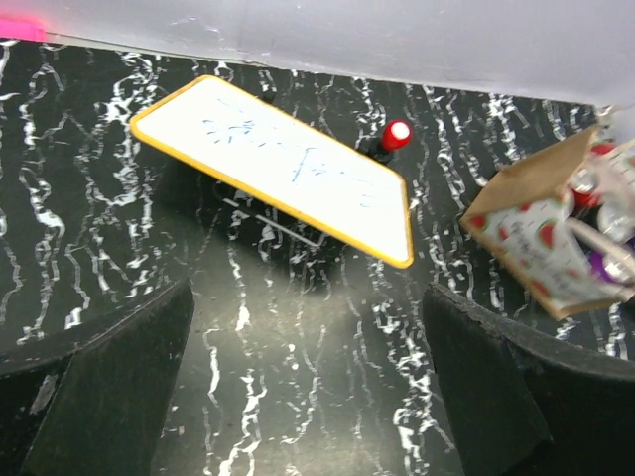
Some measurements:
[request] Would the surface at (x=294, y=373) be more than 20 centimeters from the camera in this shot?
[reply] yes
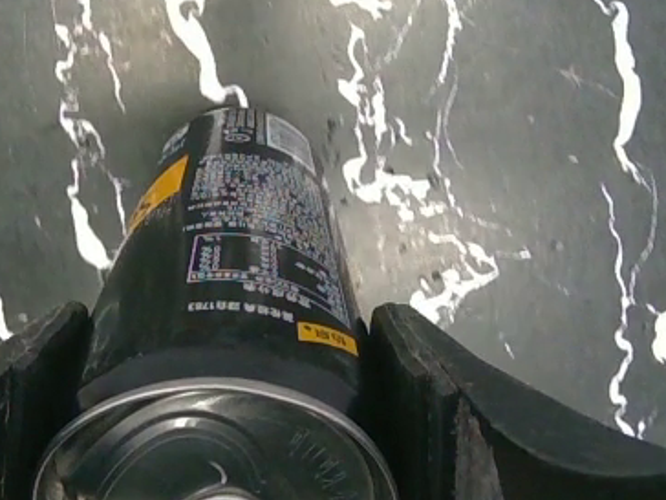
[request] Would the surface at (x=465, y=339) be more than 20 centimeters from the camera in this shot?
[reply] yes
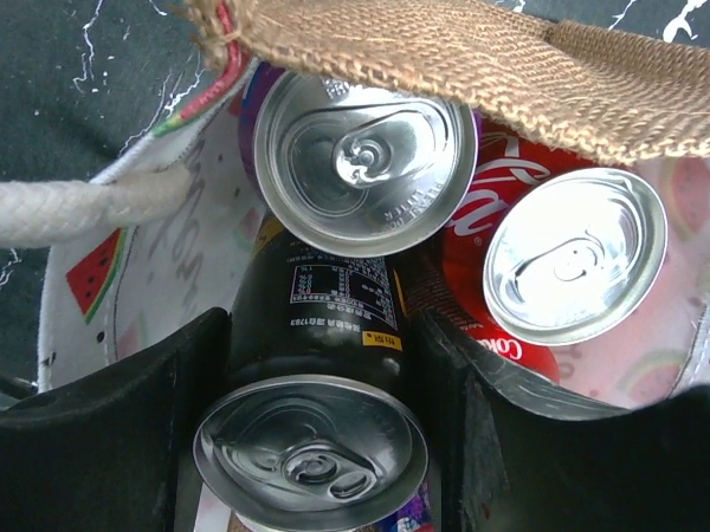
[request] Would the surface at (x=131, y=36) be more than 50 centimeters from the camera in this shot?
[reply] no
